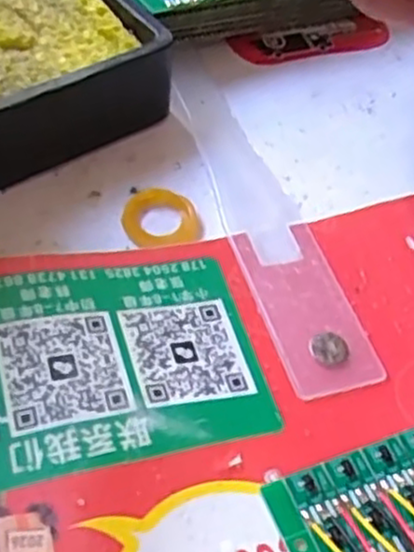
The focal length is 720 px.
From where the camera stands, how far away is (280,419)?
14.8 centimetres

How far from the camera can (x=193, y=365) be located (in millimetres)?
151

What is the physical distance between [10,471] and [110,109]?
9.7cm

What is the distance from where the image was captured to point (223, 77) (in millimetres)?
218

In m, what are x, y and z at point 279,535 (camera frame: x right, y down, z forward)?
(0.013, 0.047, 0.132)

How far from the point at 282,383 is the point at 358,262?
39 mm

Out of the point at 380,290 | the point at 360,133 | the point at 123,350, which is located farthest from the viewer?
the point at 360,133

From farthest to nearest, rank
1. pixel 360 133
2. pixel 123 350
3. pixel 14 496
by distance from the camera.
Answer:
pixel 360 133
pixel 123 350
pixel 14 496

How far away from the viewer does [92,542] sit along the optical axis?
0.12 metres

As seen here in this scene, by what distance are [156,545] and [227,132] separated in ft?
0.37

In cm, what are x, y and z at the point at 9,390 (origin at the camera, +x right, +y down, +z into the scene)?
(-3.8, 2.2, 13.7)

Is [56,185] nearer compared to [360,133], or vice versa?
[56,185]

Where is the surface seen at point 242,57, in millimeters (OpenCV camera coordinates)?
(11, -68, 226)

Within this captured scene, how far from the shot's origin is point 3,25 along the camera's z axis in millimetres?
187

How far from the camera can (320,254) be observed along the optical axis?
0.573 ft

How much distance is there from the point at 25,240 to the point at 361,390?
83 mm

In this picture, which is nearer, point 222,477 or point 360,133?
point 222,477

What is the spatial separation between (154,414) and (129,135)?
87mm

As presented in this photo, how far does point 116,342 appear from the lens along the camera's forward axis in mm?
149

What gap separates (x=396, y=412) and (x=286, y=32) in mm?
134

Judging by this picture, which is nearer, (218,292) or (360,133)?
(218,292)

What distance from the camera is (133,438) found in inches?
5.37

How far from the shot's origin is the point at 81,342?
14.6cm
